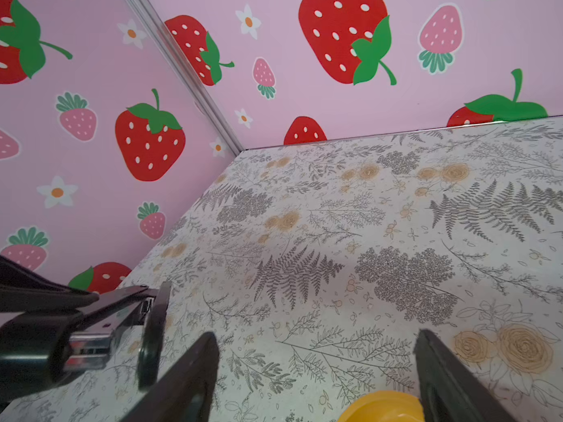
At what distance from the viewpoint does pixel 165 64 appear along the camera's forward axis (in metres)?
0.772

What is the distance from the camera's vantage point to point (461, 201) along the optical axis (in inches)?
13.56

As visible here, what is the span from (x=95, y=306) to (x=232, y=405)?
239mm

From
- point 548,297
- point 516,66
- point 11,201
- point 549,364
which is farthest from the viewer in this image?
point 11,201

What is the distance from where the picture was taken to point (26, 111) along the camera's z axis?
23.64 inches

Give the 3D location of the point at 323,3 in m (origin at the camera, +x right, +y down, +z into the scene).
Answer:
(0.078, -0.356, 0.471)

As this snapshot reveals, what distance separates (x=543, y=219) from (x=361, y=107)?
389 millimetres

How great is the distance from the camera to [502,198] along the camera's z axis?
31.5 centimetres

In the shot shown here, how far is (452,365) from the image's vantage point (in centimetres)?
7.2

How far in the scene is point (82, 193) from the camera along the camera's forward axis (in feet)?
2.207

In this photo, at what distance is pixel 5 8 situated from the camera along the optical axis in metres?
0.567

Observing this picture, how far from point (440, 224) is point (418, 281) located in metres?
0.085

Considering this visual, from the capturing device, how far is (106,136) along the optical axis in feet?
2.282

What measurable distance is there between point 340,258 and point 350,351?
0.121 meters

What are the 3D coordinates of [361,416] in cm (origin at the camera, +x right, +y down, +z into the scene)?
(6.1, 14.3, 20.7)

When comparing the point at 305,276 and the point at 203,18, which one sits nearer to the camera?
the point at 305,276

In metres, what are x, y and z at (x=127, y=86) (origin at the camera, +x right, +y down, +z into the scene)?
(-0.375, -0.291, 0.713)

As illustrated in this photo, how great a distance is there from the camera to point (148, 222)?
77.4cm

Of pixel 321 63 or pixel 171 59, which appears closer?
pixel 321 63

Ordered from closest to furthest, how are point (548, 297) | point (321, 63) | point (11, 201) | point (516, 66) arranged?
point (548, 297)
point (516, 66)
point (321, 63)
point (11, 201)

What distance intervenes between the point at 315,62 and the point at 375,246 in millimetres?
397

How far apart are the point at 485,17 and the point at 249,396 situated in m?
0.570

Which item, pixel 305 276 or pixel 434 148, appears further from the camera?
pixel 434 148
